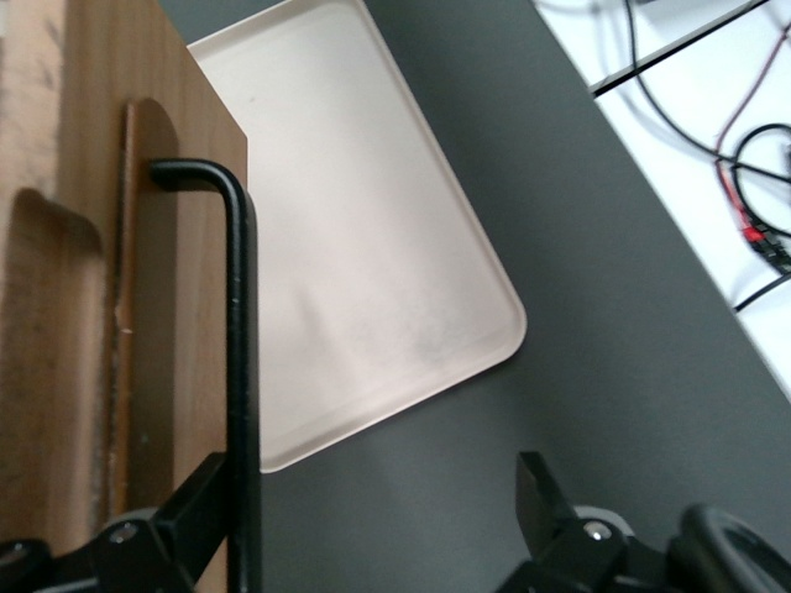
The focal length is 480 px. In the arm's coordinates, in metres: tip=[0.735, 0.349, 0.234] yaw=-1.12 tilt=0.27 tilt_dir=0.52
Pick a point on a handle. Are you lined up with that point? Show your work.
Handle: at (237, 371)
Where the gripper would land: (398, 400)
Gap right in the image: about -0.037 m
Gap up in the image: about 0.029 m
Image right, in the arm's axes = (cos(yaw), sin(yaw)) = (cos(-1.12), sin(-1.12)) = (0.436, -0.900)
Image up, in the arm's axes = (-sin(yaw), cos(yaw)) = (0.900, 0.436)
Move = gap right * image right + gap up * image up = -0.037 * (0.436, -0.900) + 0.029 * (0.900, 0.436) = (0.010, 0.046) m
Goal = tip + move = (0.735, 0.349) + (0.010, 0.046) = (0.745, 0.395) m
Distance to move = sqrt(0.010^2 + 0.046^2) = 0.047 m
Lined up (within 0.02 m)? 0.047 >= 0.02, so no
